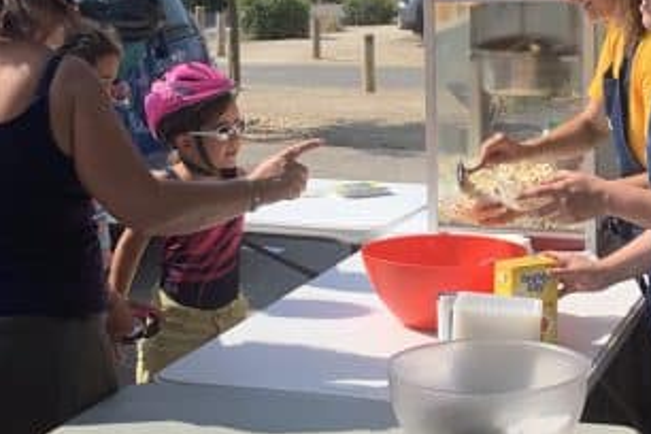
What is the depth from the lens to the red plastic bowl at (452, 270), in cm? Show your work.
Opposite edges: (359, 253), (526, 253)
True size across the line of sight ≈ 32.3 cm
Apparent size = 526 − 359 = 167 px
Focal length ≈ 1480 px
Depth = focal length × true size / apparent size = 1480 × 32.3 / 167 = 286.3 cm
